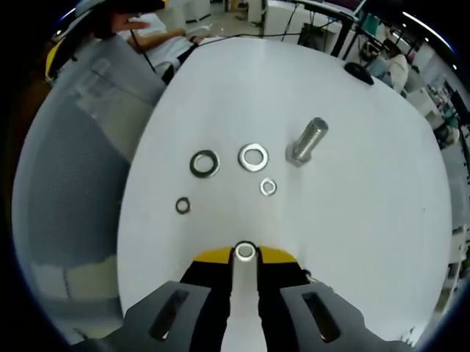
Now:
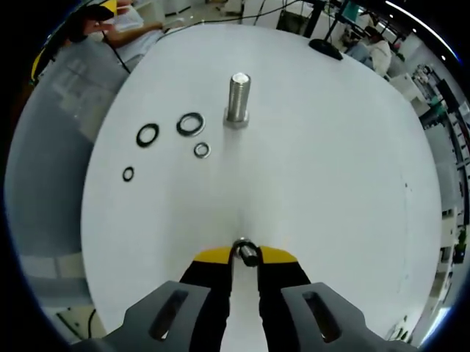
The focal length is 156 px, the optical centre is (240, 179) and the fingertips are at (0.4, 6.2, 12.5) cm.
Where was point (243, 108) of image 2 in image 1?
[311, 149]
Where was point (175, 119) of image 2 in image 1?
[233, 150]
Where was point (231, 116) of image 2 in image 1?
[295, 154]
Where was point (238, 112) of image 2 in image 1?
[304, 152]
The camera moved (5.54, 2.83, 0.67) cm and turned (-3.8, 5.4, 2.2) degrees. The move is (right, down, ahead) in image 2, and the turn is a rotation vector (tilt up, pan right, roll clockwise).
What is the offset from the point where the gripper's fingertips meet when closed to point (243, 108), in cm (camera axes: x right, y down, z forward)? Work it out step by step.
In image 1: (311, 149)
Lens distortion: too large to triangulate
Depth by eye: about 15.0 cm
Right of the camera: about 0.3 cm
Down from the camera: about -7.4 cm
From the fingertips = (right, down, depth) - fingertips = (0.3, -7.4, 15.0) - (0.4, 6.2, 12.5) = (-0.1, -13.6, 2.5) cm
Between the fingers? no
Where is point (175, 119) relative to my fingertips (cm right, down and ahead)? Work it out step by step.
In image 1: (233, 150)
Lens distortion: too large to triangulate
Depth by eye: about 17.4 cm
Right of the camera: about -8.3 cm
Down from the camera: about -7.5 cm
From the fingertips = (right, down, depth) - fingertips = (-8.3, -7.5, 17.4) - (0.4, 6.2, 12.5) = (-8.7, -13.7, 4.9) cm
Between the fingers? no
